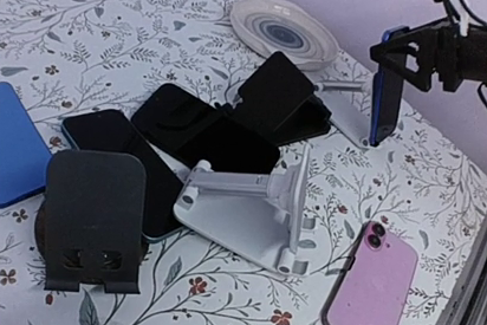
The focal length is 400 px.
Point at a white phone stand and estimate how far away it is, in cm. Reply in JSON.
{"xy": [250, 214], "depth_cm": 35.6}
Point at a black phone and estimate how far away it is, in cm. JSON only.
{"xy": [176, 121], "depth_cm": 40.4}
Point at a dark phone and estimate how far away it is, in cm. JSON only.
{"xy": [382, 105], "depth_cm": 46.8}
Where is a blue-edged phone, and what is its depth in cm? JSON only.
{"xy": [6, 149], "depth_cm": 32.4}
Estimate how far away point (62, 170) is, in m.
0.250
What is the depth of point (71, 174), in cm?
25.2
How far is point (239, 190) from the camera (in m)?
0.315
